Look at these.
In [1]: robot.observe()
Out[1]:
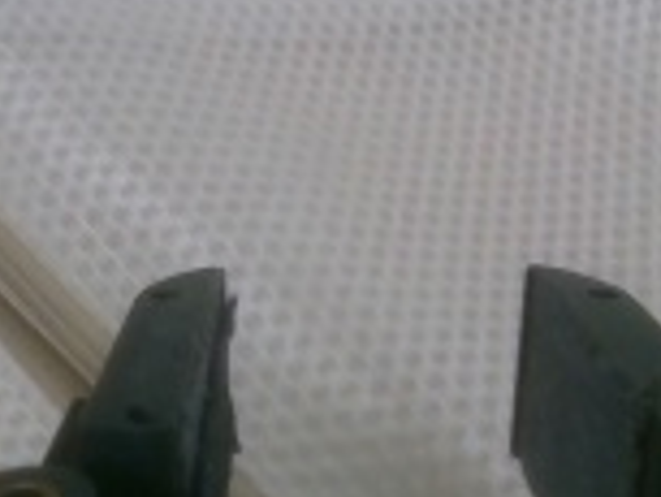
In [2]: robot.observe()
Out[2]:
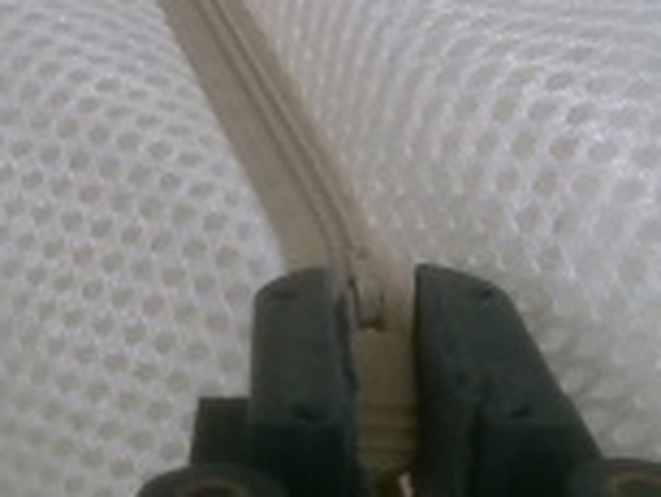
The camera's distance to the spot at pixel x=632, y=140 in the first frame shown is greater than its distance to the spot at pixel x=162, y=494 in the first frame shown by 4.4 inches.
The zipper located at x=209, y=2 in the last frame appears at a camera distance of 5.5 inches.
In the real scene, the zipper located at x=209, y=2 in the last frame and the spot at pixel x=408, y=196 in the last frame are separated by 2.0 inches, point to point.
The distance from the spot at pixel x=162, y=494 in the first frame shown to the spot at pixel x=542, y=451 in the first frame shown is 1.8 inches.
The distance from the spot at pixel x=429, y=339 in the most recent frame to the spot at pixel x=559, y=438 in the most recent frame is 0.8 inches.
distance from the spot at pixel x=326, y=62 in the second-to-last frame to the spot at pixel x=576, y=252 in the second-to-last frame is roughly 2.6 inches
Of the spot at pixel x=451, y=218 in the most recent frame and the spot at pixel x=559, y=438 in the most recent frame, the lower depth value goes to the spot at pixel x=559, y=438 in the most recent frame.
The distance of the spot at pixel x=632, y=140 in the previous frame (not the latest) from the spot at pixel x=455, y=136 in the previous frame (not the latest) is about 1.3 inches.
